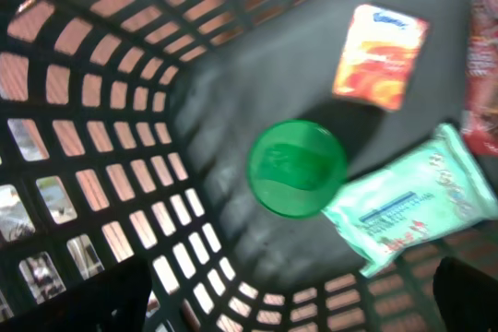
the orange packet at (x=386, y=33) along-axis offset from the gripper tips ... 179 mm.
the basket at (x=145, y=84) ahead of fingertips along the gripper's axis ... 177 mm.
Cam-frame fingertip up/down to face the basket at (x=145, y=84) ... Up.
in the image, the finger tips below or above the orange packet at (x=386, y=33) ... Below.
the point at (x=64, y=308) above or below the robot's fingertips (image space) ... Below.
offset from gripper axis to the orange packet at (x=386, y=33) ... Right: 74 mm / up: 63 mm.
